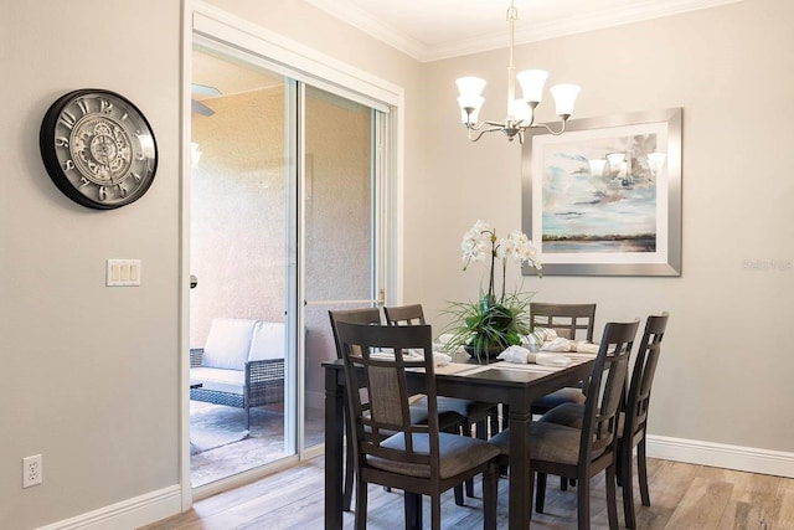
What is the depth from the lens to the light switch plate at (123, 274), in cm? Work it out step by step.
Opposite edges: (106, 272), (141, 272)
Physical size across the line of sight ≈ 15.0 cm
Size in the image = 141 − 106 = 35 px
Focal length ≈ 650 px
Depth = focal length × physical size / size in the image = 650 × 15.0 / 35 = 278.6 cm
